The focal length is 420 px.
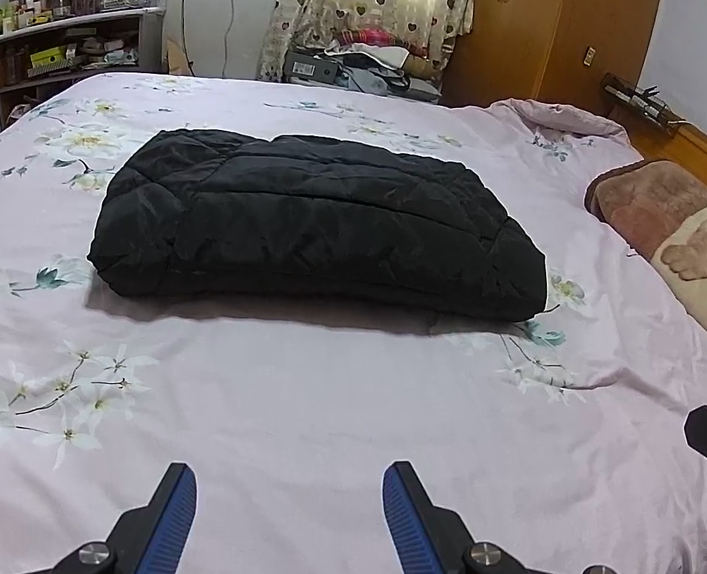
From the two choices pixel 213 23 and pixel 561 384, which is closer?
pixel 561 384

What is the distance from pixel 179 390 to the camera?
0.990ft

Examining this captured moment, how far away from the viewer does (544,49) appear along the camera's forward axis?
1343mm

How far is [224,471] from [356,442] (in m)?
0.104

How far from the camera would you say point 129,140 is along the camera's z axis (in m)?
0.639

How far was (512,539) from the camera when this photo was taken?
269mm

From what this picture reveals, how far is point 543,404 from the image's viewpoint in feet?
1.309

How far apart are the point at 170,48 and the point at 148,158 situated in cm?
168.0

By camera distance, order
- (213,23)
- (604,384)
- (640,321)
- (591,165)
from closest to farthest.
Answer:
(604,384), (640,321), (591,165), (213,23)

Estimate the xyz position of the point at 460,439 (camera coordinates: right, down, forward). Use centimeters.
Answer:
(9.6, 12.6, 33.7)

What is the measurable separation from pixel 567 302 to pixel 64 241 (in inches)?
26.24

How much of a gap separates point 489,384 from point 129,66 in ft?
5.773

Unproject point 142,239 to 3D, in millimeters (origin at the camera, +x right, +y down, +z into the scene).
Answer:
(-183, -48, 340)

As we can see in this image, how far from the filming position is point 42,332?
29.6cm

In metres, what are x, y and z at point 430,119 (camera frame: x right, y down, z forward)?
(0.242, -0.509, 1.193)

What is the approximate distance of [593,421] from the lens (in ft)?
1.312

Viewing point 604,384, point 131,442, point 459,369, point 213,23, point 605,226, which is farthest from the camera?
point 213,23

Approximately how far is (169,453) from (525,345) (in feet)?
1.315

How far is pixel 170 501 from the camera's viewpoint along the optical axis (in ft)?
0.278

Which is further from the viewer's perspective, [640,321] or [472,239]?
[640,321]

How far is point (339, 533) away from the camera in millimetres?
246

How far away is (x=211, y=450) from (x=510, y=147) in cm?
118.7

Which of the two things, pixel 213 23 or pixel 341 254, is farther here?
pixel 213 23
